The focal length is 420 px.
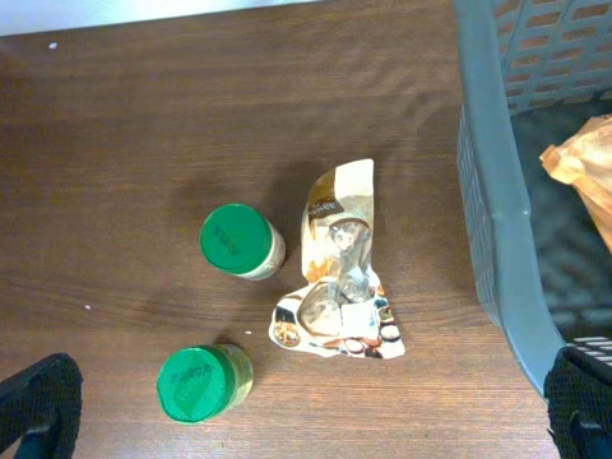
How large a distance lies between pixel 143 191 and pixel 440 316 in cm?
38.8

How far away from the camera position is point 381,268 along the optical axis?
1.473ft

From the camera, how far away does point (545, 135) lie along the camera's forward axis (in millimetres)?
433

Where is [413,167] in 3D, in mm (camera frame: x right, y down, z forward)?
(124, -71, 468)

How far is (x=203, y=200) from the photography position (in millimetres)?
516

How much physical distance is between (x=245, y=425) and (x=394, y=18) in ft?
1.69

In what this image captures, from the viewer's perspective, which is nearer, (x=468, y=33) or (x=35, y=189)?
(x=468, y=33)

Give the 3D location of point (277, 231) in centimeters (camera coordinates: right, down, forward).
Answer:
(-3.0, 0.2, 45.3)

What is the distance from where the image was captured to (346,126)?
499mm

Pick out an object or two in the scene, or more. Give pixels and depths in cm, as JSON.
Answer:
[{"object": "crumpled small snack pouch", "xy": [342, 276], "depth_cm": 40.9}]

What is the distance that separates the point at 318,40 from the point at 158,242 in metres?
0.33

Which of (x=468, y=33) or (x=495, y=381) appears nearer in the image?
(x=468, y=33)

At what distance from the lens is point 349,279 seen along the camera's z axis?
1.347ft

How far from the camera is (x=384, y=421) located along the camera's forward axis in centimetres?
41.2

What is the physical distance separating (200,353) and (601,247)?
1.315 feet

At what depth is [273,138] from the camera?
0.52m

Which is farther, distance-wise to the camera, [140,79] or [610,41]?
[140,79]

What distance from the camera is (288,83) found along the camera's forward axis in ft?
1.74
